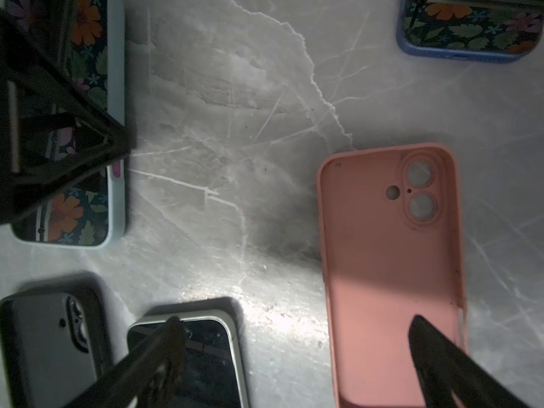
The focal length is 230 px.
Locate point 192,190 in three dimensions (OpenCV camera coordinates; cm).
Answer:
(-5.0, -0.8, 15.2)

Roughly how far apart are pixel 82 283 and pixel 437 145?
0.779 ft

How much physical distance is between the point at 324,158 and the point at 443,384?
4.13 inches

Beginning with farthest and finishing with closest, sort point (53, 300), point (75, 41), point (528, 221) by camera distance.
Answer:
point (53, 300), point (75, 41), point (528, 221)

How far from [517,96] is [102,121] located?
0.228 meters

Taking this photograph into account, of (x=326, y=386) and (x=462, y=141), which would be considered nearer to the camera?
(x=462, y=141)

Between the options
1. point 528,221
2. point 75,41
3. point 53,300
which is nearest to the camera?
point 528,221

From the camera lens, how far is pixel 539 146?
11.1 centimetres

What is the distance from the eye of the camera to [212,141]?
0.483 feet

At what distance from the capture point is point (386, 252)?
0.127m

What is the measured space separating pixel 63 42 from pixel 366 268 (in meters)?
0.224

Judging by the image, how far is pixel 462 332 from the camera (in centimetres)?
12.1

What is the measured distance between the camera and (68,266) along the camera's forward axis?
0.568 ft

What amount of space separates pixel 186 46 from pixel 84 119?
2.78 inches

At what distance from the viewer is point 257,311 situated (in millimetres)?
148

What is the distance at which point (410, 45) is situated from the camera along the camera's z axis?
116mm

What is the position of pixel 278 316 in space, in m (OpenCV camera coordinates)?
(0.005, 0.066, 0.146)

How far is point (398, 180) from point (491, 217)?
0.181ft

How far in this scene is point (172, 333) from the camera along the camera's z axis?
8.7cm

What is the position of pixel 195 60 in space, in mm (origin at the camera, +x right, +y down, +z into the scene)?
(-47, -85, 146)

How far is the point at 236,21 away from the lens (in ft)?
0.457

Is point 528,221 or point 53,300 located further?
point 53,300
